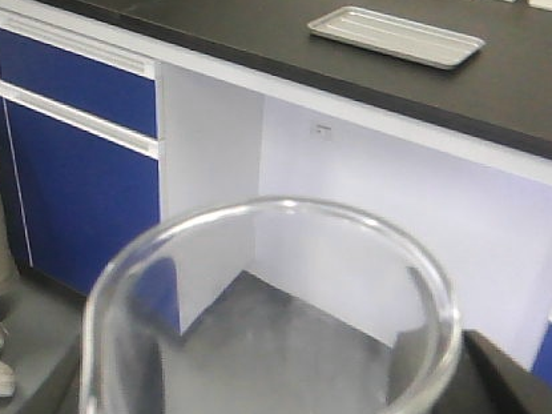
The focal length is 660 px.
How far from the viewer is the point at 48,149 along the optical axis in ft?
4.305

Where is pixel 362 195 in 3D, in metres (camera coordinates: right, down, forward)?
(0.182, -0.025, 1.382)

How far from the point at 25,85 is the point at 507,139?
0.906 metres

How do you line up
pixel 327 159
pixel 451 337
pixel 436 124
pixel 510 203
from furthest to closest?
pixel 327 159, pixel 510 203, pixel 436 124, pixel 451 337

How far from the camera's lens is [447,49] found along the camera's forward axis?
0.970 m

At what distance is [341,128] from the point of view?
1339 mm

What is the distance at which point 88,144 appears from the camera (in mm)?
1239

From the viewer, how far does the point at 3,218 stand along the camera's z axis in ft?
4.599

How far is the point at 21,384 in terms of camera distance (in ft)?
4.569

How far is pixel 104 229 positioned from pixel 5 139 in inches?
11.30

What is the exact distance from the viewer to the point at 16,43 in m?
1.221

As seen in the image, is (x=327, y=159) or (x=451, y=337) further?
(x=327, y=159)

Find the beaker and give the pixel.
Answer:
(266, 373)

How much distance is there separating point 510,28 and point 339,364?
3.575ft

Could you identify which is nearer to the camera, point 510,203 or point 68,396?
point 68,396

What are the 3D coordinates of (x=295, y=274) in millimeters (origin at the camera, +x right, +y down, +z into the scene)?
(5, 16, 151)

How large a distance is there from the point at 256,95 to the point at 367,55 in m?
0.465

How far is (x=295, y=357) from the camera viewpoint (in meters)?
0.139
